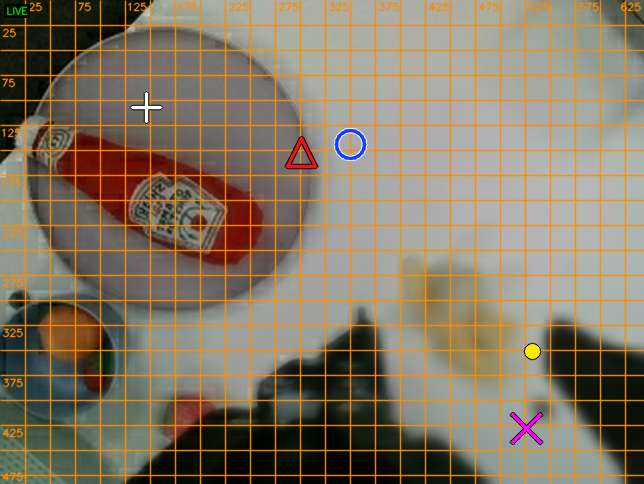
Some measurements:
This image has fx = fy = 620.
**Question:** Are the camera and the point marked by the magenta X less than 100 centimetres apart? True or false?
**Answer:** True

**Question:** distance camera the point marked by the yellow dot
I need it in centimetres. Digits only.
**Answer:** 56.7

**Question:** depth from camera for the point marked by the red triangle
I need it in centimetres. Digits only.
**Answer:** 58.1

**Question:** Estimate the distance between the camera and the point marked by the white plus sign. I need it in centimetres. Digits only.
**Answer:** 58.3

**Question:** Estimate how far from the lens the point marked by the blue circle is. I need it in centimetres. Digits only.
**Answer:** 57.8

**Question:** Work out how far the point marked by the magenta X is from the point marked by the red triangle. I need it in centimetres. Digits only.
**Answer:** 32.9

